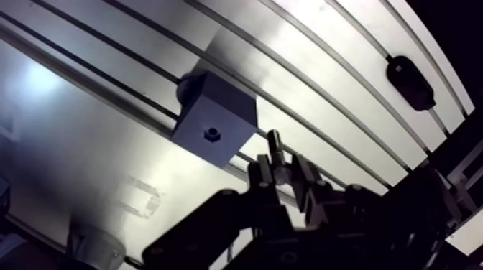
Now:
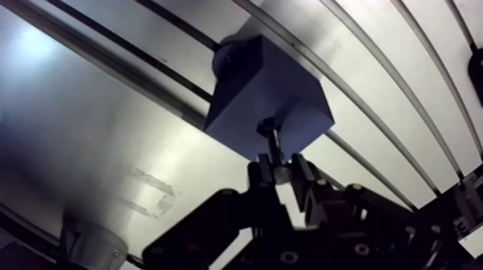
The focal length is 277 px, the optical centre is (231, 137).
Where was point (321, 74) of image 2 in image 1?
[256, 94]
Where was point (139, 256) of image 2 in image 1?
[137, 257]
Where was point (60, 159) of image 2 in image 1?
[68, 172]
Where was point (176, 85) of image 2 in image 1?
[153, 110]
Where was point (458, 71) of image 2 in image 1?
[377, 79]
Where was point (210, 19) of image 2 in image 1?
[172, 62]
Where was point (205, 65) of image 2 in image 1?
[172, 95]
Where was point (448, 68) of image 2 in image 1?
[366, 78]
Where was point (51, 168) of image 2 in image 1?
[60, 179]
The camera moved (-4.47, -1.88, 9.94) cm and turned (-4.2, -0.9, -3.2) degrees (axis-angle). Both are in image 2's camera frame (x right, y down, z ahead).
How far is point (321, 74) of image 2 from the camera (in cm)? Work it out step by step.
Match in image 1: (256, 94)
Lens distortion: too large to triangulate
Depth by eye ≈ 25.2 cm
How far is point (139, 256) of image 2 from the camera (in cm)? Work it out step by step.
Match in image 1: (137, 257)
Lens distortion: too large to triangulate
Depth by eye ≈ 52.3 cm
